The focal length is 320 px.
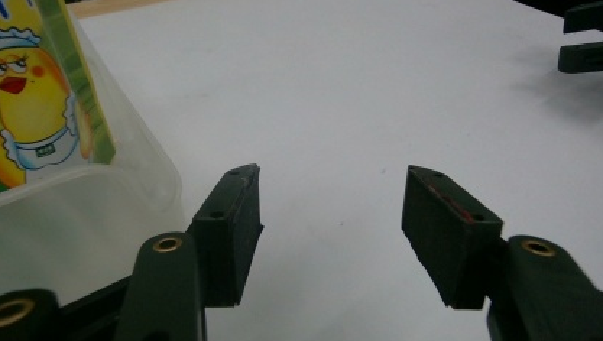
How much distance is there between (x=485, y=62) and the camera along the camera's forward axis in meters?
0.32

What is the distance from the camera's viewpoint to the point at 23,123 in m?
0.12

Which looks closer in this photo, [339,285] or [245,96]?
[339,285]

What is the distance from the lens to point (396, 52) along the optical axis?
32.3 centimetres

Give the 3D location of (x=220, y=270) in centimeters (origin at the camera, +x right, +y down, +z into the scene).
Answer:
(-1.9, 2.4, 7.5)

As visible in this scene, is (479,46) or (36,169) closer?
(36,169)

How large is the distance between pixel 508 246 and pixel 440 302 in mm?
109

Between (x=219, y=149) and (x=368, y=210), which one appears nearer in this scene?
(x=368, y=210)

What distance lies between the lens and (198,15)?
0.35 meters

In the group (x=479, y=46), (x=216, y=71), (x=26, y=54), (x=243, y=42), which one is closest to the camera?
(x=26, y=54)

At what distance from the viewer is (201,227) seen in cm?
7.2

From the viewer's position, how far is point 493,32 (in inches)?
14.58

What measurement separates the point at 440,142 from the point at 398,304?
5.25 inches

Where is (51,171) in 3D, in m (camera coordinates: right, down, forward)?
(-0.106, 0.000, 0.132)

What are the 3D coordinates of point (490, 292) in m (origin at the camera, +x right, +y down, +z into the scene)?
(0.043, 0.028, 0.070)

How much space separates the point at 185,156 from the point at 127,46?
0.16 meters

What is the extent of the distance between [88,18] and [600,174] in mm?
479

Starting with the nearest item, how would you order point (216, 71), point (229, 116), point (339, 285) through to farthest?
point (339, 285)
point (229, 116)
point (216, 71)

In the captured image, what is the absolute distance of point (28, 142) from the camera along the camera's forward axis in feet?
0.40

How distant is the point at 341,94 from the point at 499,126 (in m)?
0.13

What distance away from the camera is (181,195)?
0.19 meters

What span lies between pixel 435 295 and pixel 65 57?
0.21 m

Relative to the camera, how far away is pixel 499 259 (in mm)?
68
